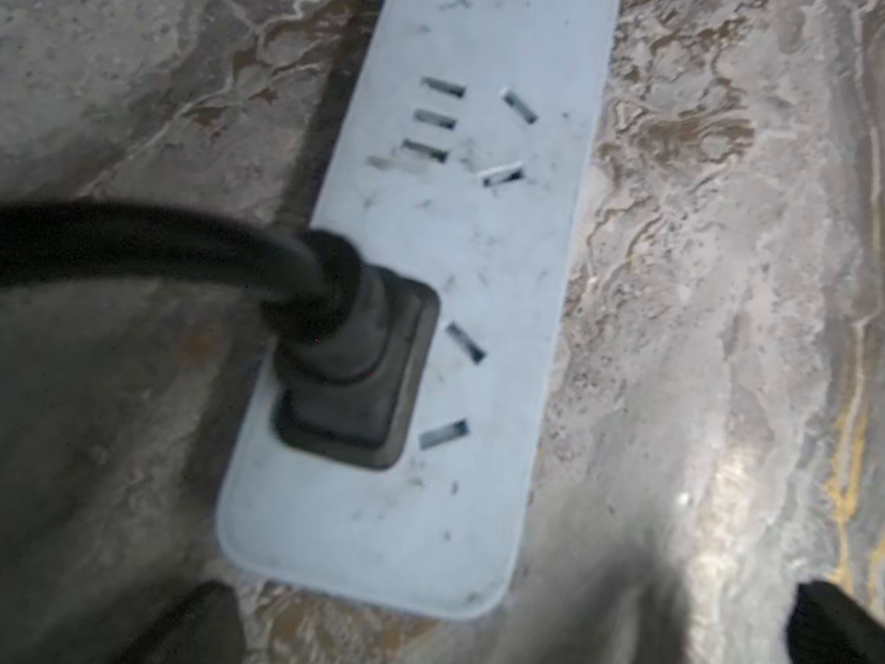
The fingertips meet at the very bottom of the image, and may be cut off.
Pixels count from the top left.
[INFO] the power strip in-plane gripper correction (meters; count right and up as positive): (-0.012, +0.049)
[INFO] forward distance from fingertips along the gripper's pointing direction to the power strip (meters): 0.041
